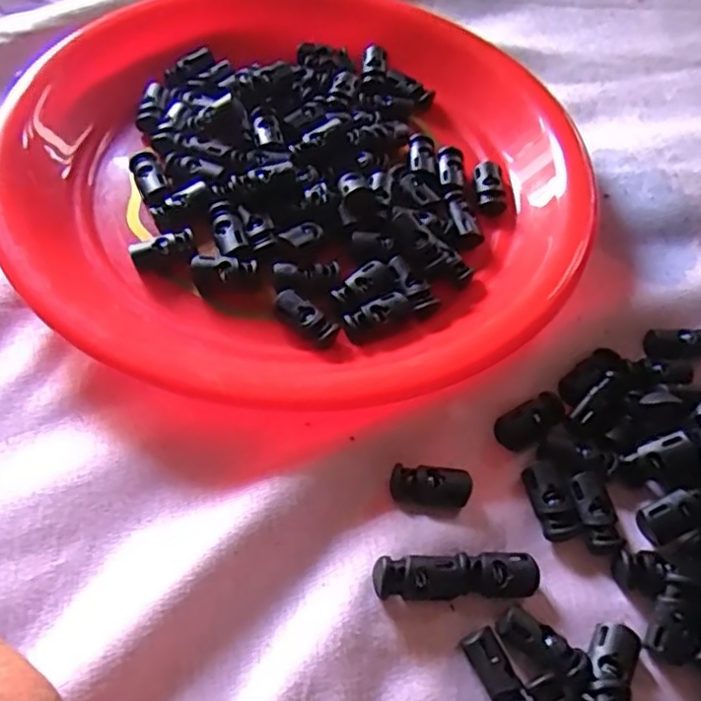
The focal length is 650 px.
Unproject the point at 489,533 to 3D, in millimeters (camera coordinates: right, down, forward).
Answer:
(48, 64, 228)

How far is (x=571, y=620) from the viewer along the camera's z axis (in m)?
0.218

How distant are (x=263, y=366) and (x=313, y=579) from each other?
0.080 m

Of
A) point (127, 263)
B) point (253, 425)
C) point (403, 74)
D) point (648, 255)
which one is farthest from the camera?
point (403, 74)

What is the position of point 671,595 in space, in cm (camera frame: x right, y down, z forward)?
(10.4, 7.9, 21.3)

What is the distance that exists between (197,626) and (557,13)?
39.8 centimetres

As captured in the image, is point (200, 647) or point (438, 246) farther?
point (438, 246)

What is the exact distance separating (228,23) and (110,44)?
65 millimetres

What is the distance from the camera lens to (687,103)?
1.249ft

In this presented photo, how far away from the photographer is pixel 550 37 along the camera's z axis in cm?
39.7

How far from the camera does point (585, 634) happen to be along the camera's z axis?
0.215 metres

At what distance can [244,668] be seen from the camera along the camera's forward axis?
19.8 centimetres

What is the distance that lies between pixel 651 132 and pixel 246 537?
11.98 inches

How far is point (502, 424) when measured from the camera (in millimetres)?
250

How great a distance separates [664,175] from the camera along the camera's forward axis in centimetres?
33.3

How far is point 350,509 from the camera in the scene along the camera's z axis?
0.742ft

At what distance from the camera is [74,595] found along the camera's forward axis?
20.3 cm

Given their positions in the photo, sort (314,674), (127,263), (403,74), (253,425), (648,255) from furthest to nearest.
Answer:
(403,74)
(648,255)
(127,263)
(253,425)
(314,674)

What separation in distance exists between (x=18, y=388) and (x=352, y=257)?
0.142 m

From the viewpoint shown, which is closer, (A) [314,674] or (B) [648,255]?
(A) [314,674]

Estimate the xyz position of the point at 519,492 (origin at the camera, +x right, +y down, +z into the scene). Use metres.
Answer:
(0.062, 0.053, 0.242)

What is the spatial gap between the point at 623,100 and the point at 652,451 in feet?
0.742

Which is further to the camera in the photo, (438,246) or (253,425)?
(438,246)
